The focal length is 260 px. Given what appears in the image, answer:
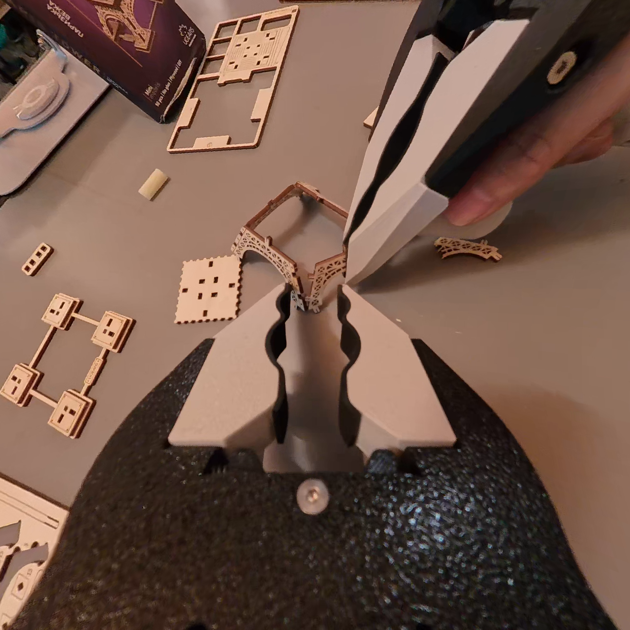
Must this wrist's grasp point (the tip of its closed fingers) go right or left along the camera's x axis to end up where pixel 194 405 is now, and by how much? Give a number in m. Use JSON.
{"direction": "left", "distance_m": 0.033}

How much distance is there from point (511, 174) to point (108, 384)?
0.803 ft

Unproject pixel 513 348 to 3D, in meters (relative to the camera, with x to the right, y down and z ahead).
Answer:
(0.097, 0.017, 0.128)

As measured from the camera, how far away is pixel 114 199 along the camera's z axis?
236 mm

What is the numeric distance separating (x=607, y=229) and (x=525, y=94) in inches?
4.63

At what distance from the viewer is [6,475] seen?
0.180 m

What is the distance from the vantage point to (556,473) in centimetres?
11.1

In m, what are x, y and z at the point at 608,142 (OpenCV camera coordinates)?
(0.114, -0.067, 0.103)

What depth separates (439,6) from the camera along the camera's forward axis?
0.323ft

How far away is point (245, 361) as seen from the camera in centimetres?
8.6

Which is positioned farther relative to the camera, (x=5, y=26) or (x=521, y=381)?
(x=5, y=26)

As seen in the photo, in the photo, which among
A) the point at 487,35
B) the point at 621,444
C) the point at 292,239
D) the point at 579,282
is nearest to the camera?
the point at 487,35

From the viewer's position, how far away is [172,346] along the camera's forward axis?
176mm

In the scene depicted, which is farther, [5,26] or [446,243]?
[5,26]

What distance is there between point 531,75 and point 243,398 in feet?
0.352

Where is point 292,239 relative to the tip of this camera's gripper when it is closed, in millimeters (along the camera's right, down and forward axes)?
(-15, -37, 26)

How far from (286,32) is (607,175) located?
10.87 inches

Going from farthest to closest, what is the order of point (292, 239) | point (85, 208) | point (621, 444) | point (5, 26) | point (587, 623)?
1. point (5, 26)
2. point (85, 208)
3. point (292, 239)
4. point (621, 444)
5. point (587, 623)

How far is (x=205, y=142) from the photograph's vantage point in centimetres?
22.4

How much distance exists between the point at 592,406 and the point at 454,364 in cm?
5.6

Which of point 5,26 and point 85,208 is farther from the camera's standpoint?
point 5,26

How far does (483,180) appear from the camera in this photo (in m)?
0.094

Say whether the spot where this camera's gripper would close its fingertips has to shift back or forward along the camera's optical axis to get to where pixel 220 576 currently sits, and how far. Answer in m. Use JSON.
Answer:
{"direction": "back", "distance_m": 0.112}

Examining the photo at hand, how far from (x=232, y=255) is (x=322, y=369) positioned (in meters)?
0.101

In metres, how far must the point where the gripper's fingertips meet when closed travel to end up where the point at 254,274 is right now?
0.050

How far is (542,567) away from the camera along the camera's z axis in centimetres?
4.4

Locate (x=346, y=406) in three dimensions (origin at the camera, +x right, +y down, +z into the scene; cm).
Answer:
(0.9, 2.5, 7.3)
